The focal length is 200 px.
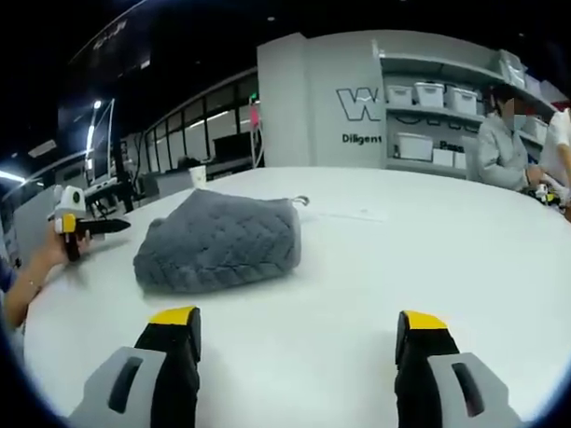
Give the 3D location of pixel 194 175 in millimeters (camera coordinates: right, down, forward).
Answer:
(-364, -155, 722)

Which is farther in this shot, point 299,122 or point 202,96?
point 202,96

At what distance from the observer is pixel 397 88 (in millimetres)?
1444

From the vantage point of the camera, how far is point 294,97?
231.1 centimetres

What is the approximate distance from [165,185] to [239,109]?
81.42 inches

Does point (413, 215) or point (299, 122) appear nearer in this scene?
point (413, 215)

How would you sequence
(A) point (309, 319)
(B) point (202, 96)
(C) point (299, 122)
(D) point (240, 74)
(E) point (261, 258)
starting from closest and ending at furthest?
(A) point (309, 319) < (E) point (261, 258) < (C) point (299, 122) < (D) point (240, 74) < (B) point (202, 96)

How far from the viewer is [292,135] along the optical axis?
252.3cm

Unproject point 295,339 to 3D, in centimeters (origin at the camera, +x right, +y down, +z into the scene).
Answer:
(0.6, 8.9, 12.0)

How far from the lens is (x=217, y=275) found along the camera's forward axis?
16.2 centimetres

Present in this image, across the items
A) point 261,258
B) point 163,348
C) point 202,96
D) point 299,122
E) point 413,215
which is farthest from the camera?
point 202,96

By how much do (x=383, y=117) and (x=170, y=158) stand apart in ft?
16.635

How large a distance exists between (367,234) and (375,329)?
6.47 inches

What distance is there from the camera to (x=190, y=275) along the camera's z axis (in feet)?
0.522

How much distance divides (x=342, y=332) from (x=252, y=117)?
2773mm

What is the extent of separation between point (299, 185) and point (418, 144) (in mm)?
1781

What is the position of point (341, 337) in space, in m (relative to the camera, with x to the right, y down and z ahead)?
(0.040, 0.088, 0.117)

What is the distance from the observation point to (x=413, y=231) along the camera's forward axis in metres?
0.252

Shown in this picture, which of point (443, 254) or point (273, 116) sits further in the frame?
point (273, 116)

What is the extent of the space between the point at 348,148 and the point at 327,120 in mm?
465

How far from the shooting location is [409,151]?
5.562ft

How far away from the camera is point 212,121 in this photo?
3.646m

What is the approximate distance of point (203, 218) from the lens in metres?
0.220
